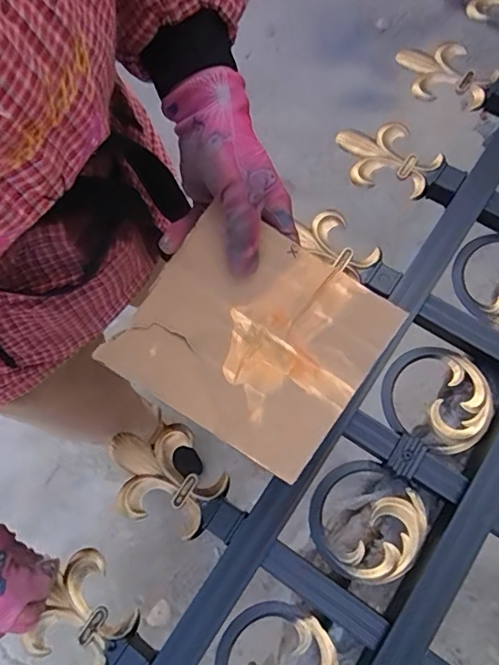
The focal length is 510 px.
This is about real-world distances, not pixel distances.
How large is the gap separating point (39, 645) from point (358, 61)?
5.109 ft

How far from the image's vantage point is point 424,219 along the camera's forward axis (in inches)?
48.69

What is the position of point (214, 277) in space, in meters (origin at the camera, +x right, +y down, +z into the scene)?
(-0.025, -0.039, 0.361)

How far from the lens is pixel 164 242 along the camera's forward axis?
0.347m

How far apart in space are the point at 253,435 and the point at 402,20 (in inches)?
60.89

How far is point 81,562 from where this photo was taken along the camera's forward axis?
448 mm

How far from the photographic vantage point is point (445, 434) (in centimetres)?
46.3

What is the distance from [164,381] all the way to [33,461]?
3.199ft

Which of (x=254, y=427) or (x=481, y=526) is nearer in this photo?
(x=254, y=427)

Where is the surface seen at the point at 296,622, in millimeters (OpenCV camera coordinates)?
(39, 242, 428)

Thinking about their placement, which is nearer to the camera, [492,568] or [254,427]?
[254,427]

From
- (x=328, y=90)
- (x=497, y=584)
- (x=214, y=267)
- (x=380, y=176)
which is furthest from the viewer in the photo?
(x=328, y=90)

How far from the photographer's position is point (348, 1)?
1.532 metres

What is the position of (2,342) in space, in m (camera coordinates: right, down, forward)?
(-0.199, 0.008, 0.412)

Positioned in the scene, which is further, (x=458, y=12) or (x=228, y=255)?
(x=458, y=12)

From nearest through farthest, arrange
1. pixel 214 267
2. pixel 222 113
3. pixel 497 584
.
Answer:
1. pixel 222 113
2. pixel 214 267
3. pixel 497 584

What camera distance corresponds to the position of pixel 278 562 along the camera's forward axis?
0.430 metres

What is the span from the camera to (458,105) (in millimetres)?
1385

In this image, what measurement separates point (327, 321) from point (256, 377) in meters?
0.061

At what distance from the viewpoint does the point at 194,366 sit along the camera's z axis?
13.72 inches

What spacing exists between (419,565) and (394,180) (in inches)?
42.39

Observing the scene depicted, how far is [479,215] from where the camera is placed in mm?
513

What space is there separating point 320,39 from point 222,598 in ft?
5.260
